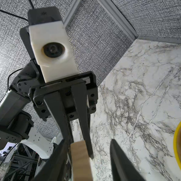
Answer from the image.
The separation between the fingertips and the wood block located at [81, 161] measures 14 millimeters.
